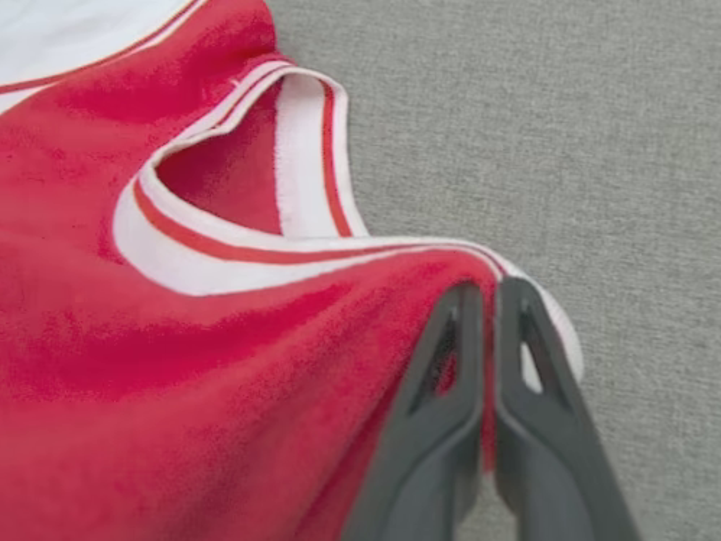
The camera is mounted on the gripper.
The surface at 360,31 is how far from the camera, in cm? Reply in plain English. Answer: The range from the camera to the surface at 360,31 is 25 centimeters.
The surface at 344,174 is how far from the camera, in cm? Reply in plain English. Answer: The range from the camera to the surface at 344,174 is 22 centimeters.
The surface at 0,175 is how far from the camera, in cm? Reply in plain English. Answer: The range from the camera to the surface at 0,175 is 20 centimeters.
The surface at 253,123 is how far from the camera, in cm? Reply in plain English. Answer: The range from the camera to the surface at 253,123 is 22 centimeters.
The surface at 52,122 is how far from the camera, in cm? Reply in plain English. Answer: The range from the camera to the surface at 52,122 is 21 centimeters.
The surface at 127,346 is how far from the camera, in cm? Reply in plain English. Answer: The range from the camera to the surface at 127,346 is 15 centimeters.
